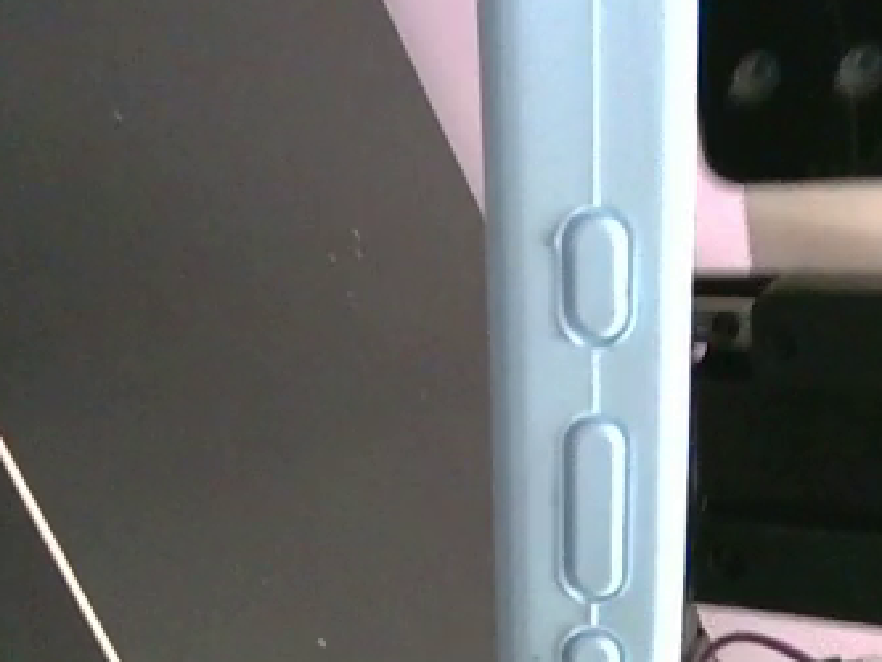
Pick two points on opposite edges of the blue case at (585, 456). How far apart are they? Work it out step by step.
Actual size ≈ 1.2 cm
Endpoints: (496, 459), (686, 454)
Apparent size = √((686 − 496)² + (459 − 454)²) = 190 px
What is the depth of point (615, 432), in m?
0.062
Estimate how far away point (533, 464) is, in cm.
6.4
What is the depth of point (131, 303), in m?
0.376
